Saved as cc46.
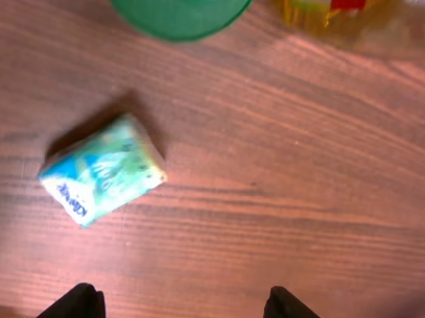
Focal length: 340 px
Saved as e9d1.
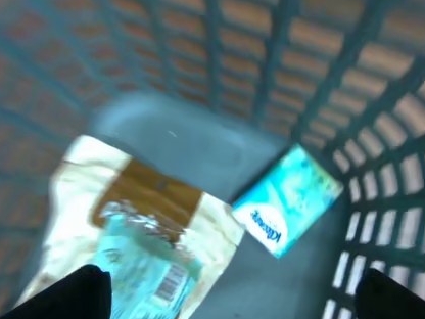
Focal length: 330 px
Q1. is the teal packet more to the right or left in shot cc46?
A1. left

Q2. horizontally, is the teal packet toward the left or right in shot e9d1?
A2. left

